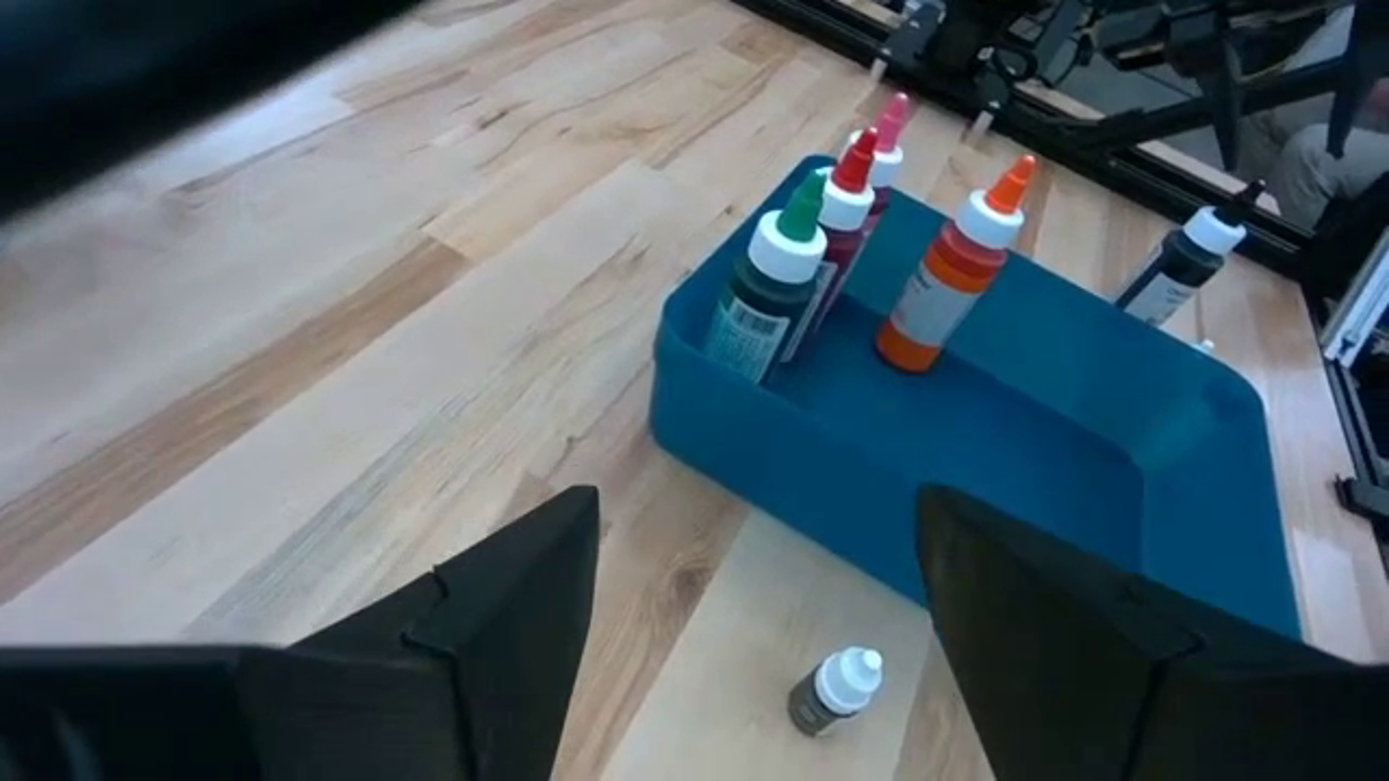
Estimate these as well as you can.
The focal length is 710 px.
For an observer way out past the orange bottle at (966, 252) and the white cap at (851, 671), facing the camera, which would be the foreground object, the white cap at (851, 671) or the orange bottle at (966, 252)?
the orange bottle

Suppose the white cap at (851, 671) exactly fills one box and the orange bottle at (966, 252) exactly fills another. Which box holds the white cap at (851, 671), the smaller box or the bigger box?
the smaller box

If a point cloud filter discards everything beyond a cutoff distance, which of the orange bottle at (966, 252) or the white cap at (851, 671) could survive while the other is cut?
the white cap

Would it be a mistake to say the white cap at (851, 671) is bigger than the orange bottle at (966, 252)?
yes

